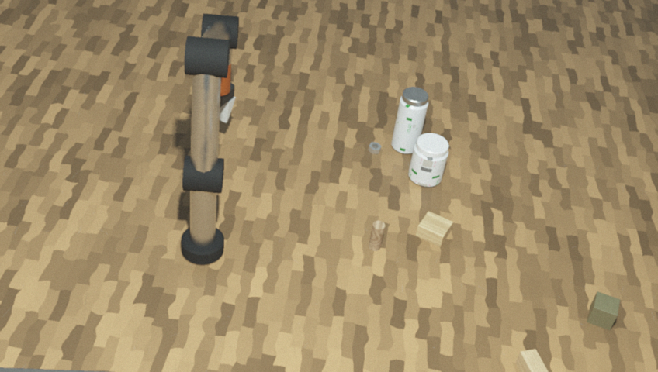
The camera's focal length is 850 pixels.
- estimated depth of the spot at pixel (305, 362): 1.50m
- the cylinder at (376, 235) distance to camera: 1.69m
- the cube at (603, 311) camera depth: 1.60m
